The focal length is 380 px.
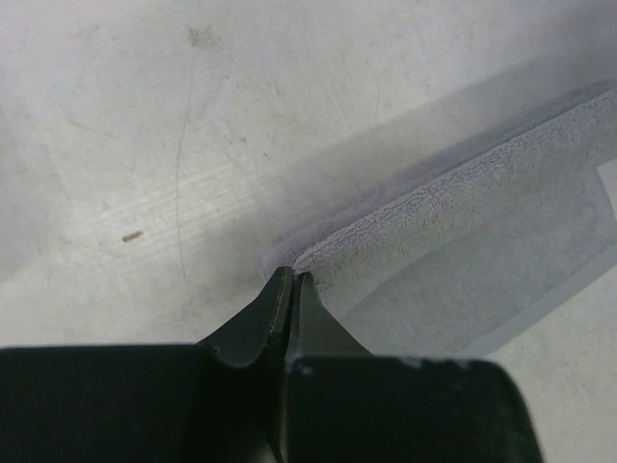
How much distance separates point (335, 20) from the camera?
0.248 metres

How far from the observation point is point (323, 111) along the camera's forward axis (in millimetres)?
249

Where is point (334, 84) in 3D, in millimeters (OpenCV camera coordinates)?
(18, -100, 249)

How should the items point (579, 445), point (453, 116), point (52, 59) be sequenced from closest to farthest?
point (52, 59) → point (453, 116) → point (579, 445)

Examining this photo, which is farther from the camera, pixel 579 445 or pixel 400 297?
pixel 579 445

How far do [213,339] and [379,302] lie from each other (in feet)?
0.623

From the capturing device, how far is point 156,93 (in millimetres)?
229

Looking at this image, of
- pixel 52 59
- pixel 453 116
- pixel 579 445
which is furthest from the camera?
pixel 579 445

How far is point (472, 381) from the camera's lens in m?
0.031

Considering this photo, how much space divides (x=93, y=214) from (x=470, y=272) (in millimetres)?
251

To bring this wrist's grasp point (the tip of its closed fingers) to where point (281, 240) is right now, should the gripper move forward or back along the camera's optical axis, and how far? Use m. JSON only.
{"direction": "forward", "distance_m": 0.097}

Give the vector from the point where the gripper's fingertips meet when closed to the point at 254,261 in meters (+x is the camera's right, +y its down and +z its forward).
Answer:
(-0.028, 0.000, 0.095)

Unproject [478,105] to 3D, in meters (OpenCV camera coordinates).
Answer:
(0.123, -0.093, 0.270)

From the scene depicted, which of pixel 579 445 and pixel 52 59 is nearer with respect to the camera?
pixel 52 59

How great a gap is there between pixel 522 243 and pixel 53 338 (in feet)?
1.044

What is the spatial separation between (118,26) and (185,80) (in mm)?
49

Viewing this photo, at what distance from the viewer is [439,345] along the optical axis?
0.268m

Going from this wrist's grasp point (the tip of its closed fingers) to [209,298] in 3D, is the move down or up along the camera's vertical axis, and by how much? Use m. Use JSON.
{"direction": "down", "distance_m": 0.022}

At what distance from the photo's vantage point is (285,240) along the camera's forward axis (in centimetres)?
24.7

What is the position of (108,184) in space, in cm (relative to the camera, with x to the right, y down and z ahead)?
(-11.9, -3.1, 22.6)

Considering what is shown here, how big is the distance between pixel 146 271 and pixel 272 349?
182mm

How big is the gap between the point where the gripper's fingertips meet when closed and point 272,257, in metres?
0.098

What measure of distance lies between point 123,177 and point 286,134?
103 millimetres

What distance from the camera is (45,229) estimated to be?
220mm

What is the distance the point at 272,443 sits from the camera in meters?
0.071

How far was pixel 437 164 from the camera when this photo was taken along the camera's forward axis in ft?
0.870

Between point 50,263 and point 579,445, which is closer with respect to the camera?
point 50,263
